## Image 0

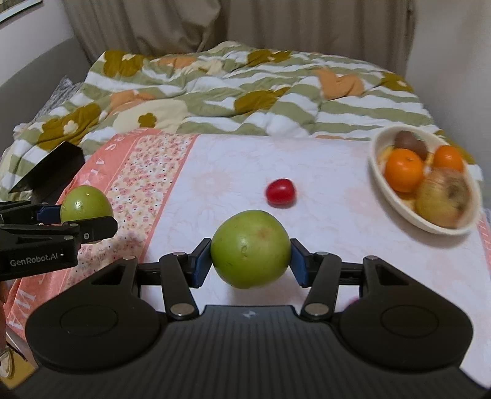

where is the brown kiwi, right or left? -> right
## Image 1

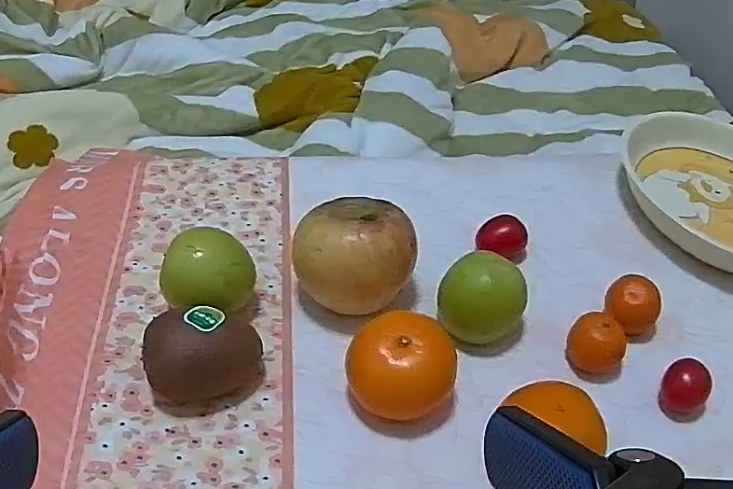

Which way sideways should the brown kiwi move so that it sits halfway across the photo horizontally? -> right
